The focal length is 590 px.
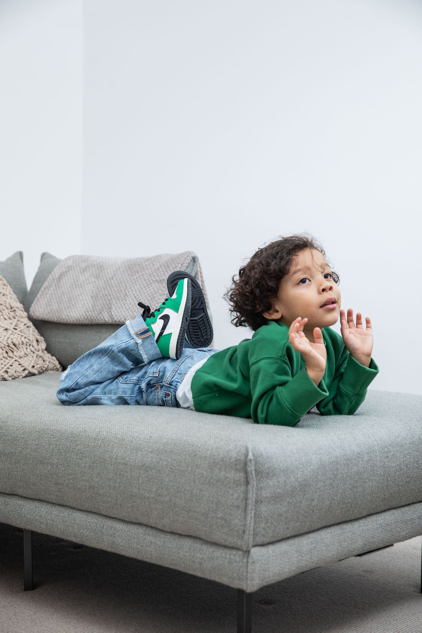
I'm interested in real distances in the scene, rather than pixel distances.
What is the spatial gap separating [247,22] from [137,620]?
2496 mm

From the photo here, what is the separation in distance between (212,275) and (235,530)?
1951 mm

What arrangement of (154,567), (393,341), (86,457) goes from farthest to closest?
(393,341), (154,567), (86,457)

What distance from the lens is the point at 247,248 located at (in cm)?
273

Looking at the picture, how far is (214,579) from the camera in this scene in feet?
3.26

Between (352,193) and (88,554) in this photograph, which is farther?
(352,193)

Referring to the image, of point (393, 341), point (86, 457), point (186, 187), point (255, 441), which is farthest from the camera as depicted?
point (186, 187)

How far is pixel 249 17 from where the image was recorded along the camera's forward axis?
271 cm

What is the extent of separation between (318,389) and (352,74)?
1.78 meters

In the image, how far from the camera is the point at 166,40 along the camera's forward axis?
119 inches

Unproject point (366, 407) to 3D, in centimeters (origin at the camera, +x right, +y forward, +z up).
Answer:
(38, 144, -22)

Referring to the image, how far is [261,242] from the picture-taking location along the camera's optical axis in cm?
269

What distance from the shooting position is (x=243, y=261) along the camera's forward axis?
107 inches

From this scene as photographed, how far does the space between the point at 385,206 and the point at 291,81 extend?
71 cm

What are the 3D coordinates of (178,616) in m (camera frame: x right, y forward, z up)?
(-0.07, 1.24, -0.63)

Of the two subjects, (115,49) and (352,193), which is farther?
(115,49)

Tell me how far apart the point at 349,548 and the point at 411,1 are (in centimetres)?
219

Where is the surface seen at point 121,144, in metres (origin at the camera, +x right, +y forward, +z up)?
(-0.48, 3.20, 0.93)

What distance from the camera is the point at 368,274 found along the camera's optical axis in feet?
7.91

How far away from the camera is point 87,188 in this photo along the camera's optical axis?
335 centimetres

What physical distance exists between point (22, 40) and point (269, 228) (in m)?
1.67

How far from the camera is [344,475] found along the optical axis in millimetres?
1075

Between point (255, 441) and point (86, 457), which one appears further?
point (86, 457)
